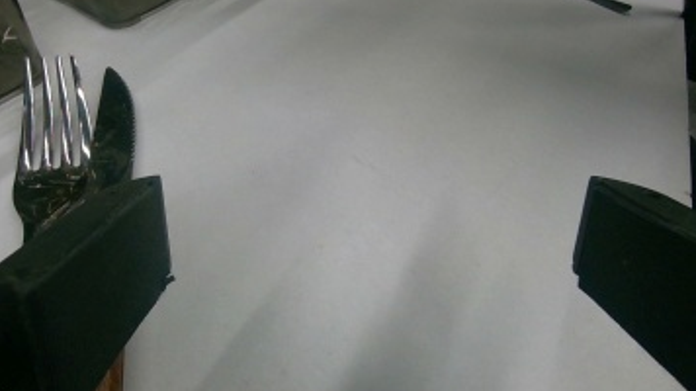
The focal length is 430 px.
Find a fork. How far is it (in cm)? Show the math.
Location: (47, 184)
Endpoints: (21, 146), (89, 153)
Apparent size = sqrt((89 - 21)^2 + (153 - 146)^2) = 68 px
Physical size: about 2.4 cm
Depth = focal length * physical size / apparent size = 430 * 2.4 / 68 = 15.2 cm
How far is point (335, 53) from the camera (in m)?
0.218
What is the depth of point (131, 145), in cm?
15.9
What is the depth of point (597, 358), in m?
0.138
